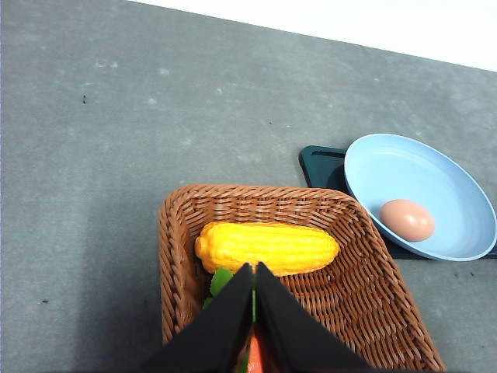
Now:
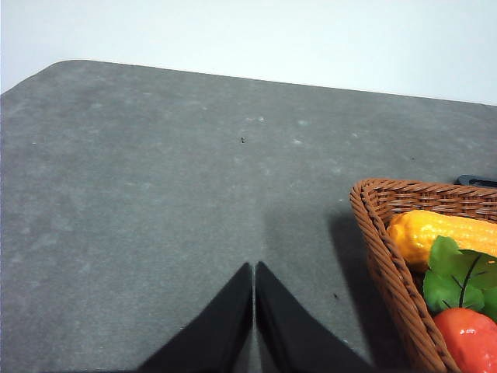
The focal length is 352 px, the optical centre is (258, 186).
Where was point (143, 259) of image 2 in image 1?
out of view
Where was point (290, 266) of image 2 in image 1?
[107, 271]
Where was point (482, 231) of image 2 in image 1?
[276, 242]
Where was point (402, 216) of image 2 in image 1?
[208, 230]
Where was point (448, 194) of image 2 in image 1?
[264, 197]
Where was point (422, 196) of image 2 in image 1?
[239, 200]
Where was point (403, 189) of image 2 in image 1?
[221, 196]
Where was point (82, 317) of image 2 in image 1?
out of view
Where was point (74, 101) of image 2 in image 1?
out of view
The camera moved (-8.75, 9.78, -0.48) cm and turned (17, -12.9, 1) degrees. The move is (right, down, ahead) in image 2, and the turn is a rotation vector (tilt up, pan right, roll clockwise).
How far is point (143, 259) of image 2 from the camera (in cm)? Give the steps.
Match in image 1: out of view, so can't triangulate
Depth by eye ≈ 28.1 cm
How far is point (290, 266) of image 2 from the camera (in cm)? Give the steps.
Match in image 1: (107, 271)
Lens distortion: small
With the camera's turn undone = (107, 271) rotated by (-17, 12.9, -1) degrees = (184, 385)
Parallax in y = 385 - 266 = 119 px
Pixels from centre = 385 - 186 = 199 px
Depth = (focal length * move down - pixels from centre * move ahead) / parallax = (352 * 9.78 - 199 * (-0.48)) / 119 = (3442.56 - (-95.52)) / 119 = 3538.08 / 119 = 29.7 cm
